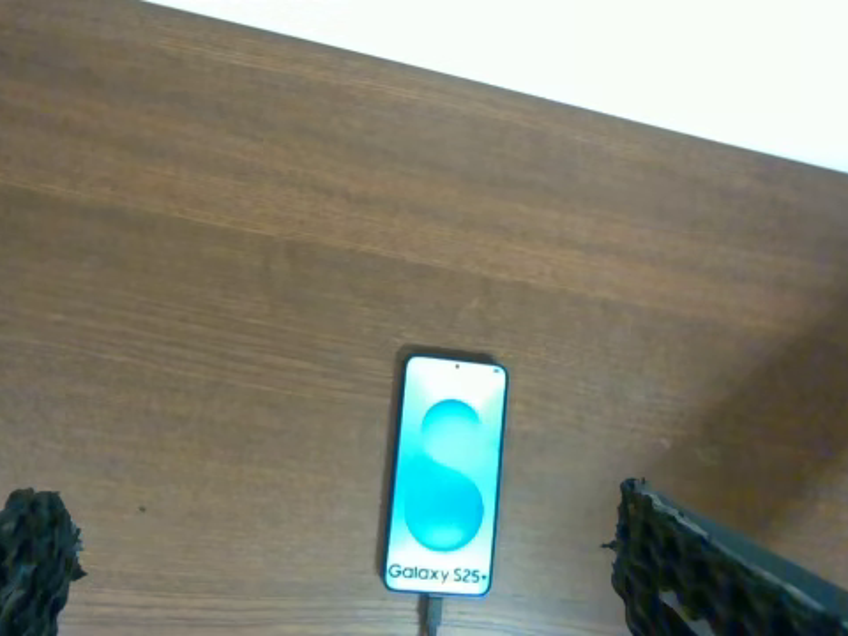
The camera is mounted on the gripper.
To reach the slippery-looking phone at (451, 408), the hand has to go right.
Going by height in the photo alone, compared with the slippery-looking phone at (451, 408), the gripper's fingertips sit lower.
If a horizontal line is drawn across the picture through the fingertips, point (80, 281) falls above it.
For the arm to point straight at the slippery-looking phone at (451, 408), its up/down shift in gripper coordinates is 0.16 m down.
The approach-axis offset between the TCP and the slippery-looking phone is 0.26 m.
